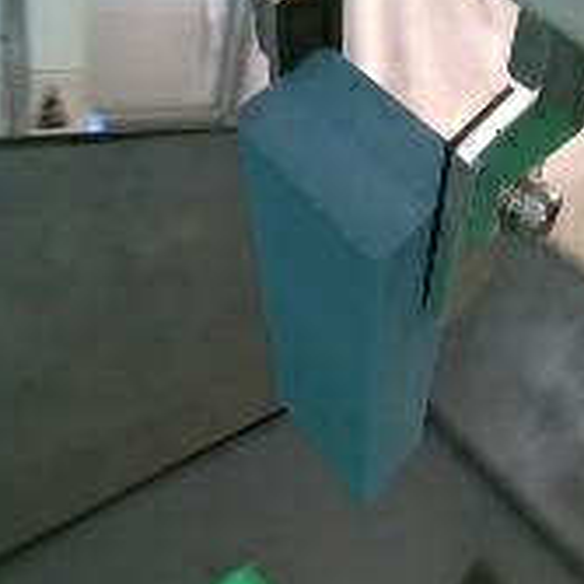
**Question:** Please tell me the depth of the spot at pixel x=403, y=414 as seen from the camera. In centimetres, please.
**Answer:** Close to 16.1 centimetres.

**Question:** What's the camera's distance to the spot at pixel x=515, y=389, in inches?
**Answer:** 22.3 inches.

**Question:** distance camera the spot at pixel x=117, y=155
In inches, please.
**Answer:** About 18.1 inches.

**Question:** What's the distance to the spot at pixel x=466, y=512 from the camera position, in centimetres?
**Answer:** 51.3 centimetres, roughly.

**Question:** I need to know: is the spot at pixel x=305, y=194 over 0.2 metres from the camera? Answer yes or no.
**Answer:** no

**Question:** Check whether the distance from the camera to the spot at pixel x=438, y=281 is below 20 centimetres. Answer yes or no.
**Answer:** yes

